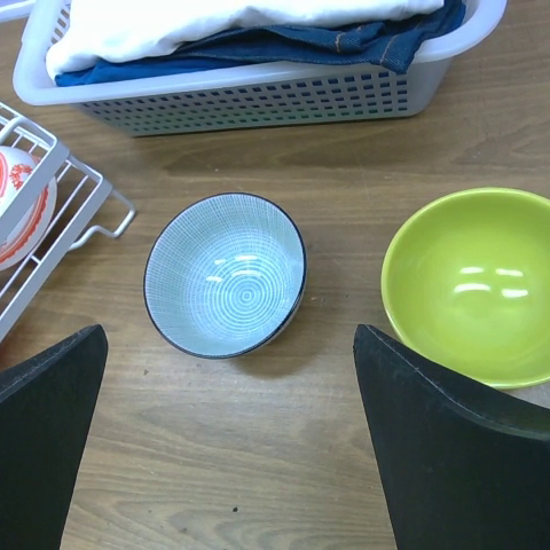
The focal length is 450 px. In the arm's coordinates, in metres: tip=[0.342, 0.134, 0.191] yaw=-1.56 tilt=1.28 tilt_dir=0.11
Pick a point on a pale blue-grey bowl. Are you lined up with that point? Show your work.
Pale blue-grey bowl: pixel (226, 266)
Spot straight below the gripper: (321, 399)
Error right in the image ≈ -0.058 m
Error up in the image ≈ 0.095 m
Image right, in the arm's axes = (cos(yaw), sin(yaw)) = (cos(-1.56), sin(-1.56)) = (0.011, -1.000)
Image up, in the arm's axes = (-sin(yaw), cos(yaw)) = (1.000, 0.011)
Move = error right · image right + error up · image up = -0.058 · (0.011, -1.000) + 0.095 · (1.000, 0.011) = (0.094, 0.059) m
Target = tip + move = (0.342, 0.134) + (0.094, 0.059) = (0.436, 0.193) m
Distance to move = √(0.094² + 0.059²) = 0.111 m
Lined up (within 0.02 m)? 0.111 ≥ 0.02, so no
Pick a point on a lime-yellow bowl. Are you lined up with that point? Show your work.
Lime-yellow bowl: pixel (496, 275)
Spot straight below the gripper: (321, 399)
Error right in the image ≈ 0.115 m
Error up in the image ≈ 0.063 m
Image right, in the arm's axes = (cos(yaw), sin(yaw)) = (cos(-1.56), sin(-1.56)) = (0.011, -1.000)
Image up, in the arm's axes = (-sin(yaw), cos(yaw)) = (1.000, 0.011)
Move = error right · image right + error up · image up = 0.115 · (0.011, -1.000) + 0.063 · (1.000, 0.011) = (0.064, -0.114) m
Target = tip + move = (0.342, 0.134) + (0.064, -0.114) = (0.406, 0.020) m
Distance to move = √(0.064² + (-0.114)²) = 0.131 m
Lined up (within 0.02 m)? 0.131 ≥ 0.02, so no
